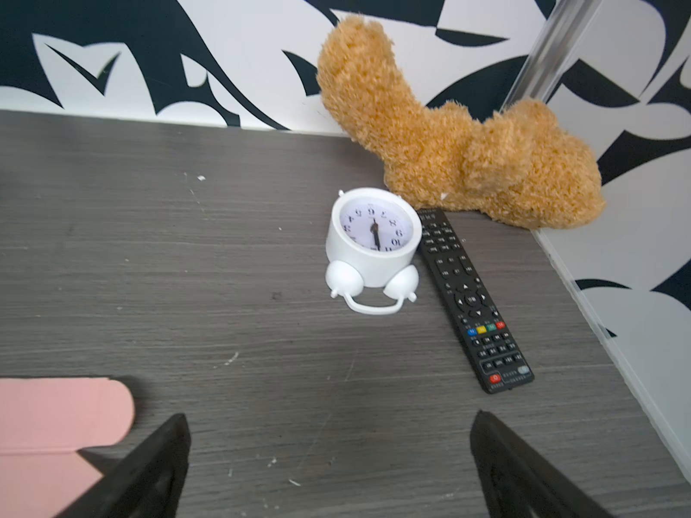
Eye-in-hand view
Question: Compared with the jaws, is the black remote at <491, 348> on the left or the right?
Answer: For the black remote at <491, 348>, it's right.

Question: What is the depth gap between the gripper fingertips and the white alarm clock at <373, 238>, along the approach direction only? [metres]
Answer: Around 0.199 m forward.

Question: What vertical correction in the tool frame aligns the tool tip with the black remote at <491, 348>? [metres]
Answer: You'd move 0.080 m down.

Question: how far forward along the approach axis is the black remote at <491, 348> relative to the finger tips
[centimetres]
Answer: That'd be 12.4 cm.

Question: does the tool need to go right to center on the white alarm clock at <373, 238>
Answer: Yes.

